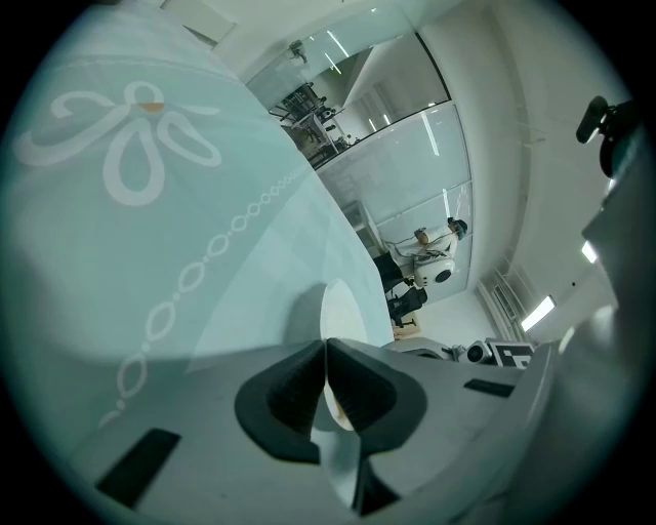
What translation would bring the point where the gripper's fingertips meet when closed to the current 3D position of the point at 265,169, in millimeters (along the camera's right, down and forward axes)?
(-82, -162, 55)

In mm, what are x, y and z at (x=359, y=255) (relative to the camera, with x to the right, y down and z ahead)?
(82, -10, 390)

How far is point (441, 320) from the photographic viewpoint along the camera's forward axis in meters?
3.401

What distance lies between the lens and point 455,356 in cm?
12.6

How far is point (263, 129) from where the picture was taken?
0.656 ft

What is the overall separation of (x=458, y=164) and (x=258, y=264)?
253.7cm

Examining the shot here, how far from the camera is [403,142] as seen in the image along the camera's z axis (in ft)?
4.595

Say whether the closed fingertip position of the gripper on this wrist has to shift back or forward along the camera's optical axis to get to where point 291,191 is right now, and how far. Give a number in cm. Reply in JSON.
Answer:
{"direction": "forward", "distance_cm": 9.2}

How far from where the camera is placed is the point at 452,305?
134.50 inches

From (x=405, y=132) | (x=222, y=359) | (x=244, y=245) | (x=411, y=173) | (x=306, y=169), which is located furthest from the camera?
(x=411, y=173)

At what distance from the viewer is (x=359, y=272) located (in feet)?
1.096

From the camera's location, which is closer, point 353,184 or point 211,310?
point 211,310

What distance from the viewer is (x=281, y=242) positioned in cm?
14.2

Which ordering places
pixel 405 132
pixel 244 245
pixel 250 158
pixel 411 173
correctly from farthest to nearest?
pixel 411 173 > pixel 405 132 > pixel 250 158 > pixel 244 245

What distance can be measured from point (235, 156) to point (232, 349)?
166 millimetres

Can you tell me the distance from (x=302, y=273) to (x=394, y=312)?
9.648ft

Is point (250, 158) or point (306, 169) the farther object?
point (306, 169)

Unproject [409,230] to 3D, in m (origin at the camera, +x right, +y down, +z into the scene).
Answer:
(1.258, -0.451, 2.178)

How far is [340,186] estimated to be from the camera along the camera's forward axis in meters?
1.809

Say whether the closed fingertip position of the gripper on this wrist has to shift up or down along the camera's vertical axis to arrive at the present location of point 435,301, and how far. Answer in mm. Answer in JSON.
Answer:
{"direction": "down", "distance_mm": 1100}

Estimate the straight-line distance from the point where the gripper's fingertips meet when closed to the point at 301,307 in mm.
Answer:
40

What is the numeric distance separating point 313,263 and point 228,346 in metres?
0.124

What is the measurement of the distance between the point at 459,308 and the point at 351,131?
5064mm

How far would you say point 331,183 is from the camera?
1784 mm

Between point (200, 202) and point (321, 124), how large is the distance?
4577 mm

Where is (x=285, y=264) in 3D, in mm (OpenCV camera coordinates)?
(-37, 4, 136)

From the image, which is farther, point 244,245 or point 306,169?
point 306,169
